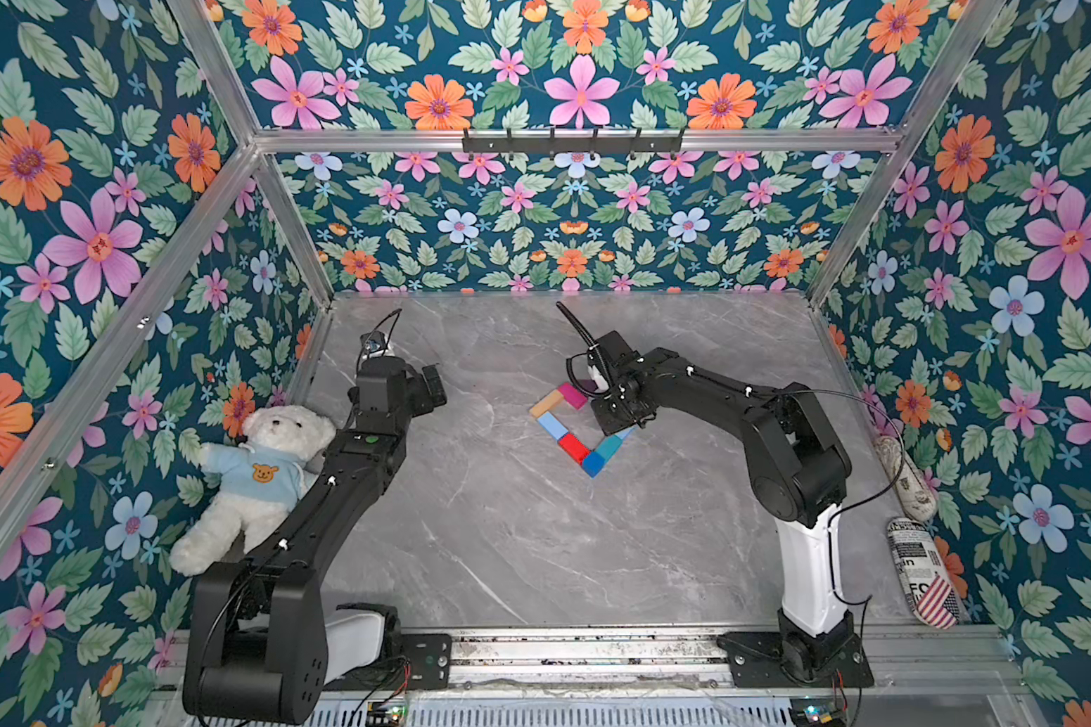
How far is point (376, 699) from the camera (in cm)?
71.8
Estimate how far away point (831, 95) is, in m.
0.905
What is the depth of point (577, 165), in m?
1.008
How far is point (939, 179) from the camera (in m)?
0.889
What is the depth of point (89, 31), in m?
0.645
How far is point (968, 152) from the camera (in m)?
0.829
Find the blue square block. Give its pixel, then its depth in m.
(593, 462), 0.946 m
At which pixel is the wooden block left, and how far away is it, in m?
(554, 398), 1.030 m
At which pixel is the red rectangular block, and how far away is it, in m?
(572, 446), 0.979 m
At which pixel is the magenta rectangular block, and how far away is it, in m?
(570, 394), 1.029 m
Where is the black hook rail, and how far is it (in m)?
(475, 139), 0.935 m
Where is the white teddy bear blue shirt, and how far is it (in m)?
(257, 475), 0.849 m
